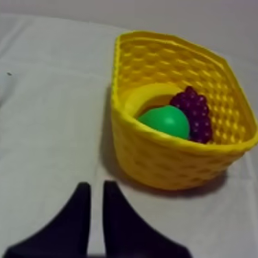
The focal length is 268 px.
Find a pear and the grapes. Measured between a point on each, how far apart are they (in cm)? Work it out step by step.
Pear: at (164, 121), depth ≈ 32.3 cm
Grapes: at (196, 110), depth ≈ 36.0 cm
Difference across the image ≈ 5.7 cm
Depth difference = 36.0 - 32.3 = 3.7 cm
Straight-line distance = sqrt(difference across the image^2 + depth difference^2) = sqrt(5.7^2 + 3.7^2) = 6.8 cm
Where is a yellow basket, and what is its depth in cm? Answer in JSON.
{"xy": [172, 163], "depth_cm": 25.8}
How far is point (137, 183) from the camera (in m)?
0.320
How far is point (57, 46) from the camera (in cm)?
50.3
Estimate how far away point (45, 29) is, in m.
0.547
